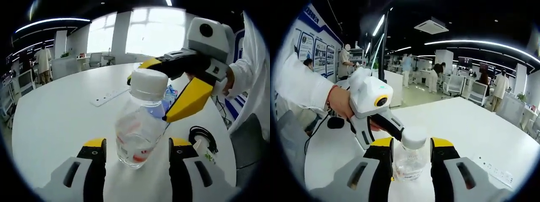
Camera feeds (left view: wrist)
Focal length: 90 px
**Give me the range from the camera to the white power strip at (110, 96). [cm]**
About 37.9 cm

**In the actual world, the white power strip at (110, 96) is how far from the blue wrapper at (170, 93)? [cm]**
About 27.9 cm

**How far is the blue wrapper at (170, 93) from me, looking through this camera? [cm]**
About 41.0 cm

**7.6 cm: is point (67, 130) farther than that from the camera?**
Yes

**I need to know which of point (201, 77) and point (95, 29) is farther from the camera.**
Point (95, 29)

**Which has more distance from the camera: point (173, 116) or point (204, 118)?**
Point (204, 118)

